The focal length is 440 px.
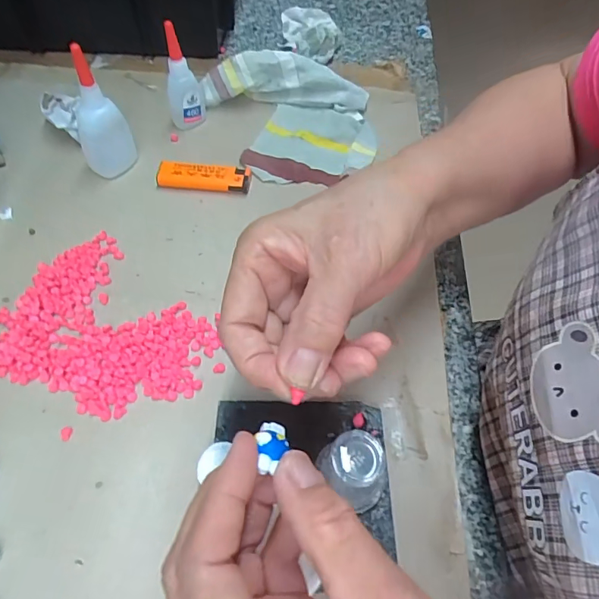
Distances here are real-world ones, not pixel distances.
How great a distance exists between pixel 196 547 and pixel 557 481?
14.8 cm

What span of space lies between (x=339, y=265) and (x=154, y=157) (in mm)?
315

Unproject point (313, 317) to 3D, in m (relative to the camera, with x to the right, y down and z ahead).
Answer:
(0.005, 0.007, 0.166)

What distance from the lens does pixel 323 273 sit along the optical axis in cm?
17.7

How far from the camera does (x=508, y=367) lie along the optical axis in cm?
23.1

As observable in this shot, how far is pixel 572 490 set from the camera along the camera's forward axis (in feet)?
0.580

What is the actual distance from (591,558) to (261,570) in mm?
123

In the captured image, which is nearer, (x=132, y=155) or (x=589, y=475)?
(x=589, y=475)

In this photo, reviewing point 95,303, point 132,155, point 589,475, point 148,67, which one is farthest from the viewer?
point 148,67

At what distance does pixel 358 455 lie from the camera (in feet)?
0.708

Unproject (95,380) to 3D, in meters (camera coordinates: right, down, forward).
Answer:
(-0.133, 0.052, 0.287)

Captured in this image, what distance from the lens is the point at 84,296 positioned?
0.328 metres

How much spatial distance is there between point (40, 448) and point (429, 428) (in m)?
0.239

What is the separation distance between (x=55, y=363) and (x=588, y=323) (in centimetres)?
30.6

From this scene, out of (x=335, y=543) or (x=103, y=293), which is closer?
(x=335, y=543)

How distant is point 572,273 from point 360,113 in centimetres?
31.7

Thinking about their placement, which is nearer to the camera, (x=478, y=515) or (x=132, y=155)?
(x=478, y=515)

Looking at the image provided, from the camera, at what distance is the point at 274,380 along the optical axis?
0.558 feet

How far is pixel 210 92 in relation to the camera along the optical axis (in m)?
0.453

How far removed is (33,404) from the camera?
0.925 feet

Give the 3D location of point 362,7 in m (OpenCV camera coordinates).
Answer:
(0.089, -0.417, 0.631)

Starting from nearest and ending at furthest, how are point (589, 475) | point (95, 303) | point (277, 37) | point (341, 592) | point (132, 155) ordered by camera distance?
1. point (341, 592)
2. point (589, 475)
3. point (95, 303)
4. point (132, 155)
5. point (277, 37)

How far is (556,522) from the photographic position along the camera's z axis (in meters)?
0.181
